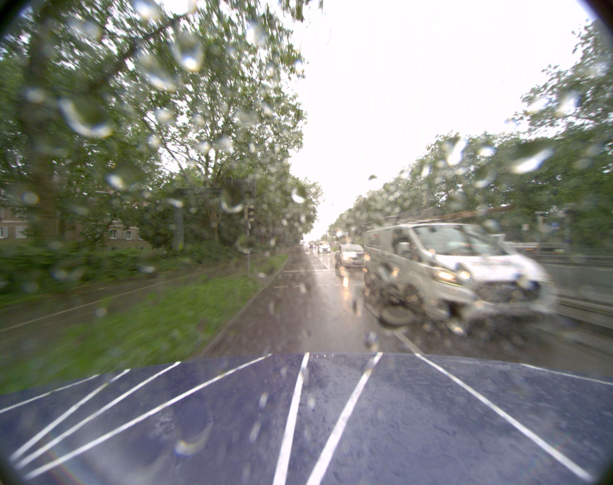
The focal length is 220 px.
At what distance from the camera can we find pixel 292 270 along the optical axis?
1326cm

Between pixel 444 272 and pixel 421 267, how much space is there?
0.44m

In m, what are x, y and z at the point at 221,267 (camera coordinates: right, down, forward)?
(-5.68, 1.45, 14.11)

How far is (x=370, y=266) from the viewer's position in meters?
6.49

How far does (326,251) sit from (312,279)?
21414mm

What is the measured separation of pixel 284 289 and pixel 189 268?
7660mm

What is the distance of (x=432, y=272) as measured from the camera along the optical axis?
3.56 metres

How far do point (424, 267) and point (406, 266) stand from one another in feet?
1.80

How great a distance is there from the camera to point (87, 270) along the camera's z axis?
23.0ft

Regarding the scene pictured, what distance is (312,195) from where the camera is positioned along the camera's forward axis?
3886 cm

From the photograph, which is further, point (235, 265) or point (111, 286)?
point (235, 265)

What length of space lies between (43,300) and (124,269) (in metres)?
3.12

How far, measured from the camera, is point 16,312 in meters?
4.83

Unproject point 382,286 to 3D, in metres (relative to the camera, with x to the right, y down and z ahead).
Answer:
(1.84, 1.02, 5.31)

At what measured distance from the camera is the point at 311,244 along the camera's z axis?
6277cm

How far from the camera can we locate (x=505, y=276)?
3270mm

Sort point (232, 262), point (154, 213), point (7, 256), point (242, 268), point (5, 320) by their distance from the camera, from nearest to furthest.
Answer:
1. point (5, 320)
2. point (7, 256)
3. point (242, 268)
4. point (232, 262)
5. point (154, 213)

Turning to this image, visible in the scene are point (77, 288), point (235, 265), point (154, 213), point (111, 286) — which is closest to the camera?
point (77, 288)

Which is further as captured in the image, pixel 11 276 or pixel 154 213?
pixel 154 213

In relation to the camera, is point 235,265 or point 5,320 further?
point 235,265

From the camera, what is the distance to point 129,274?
8.88m

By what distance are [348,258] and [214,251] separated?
1012cm

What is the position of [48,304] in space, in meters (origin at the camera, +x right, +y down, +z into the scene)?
(-6.58, 1.52, 5.46)
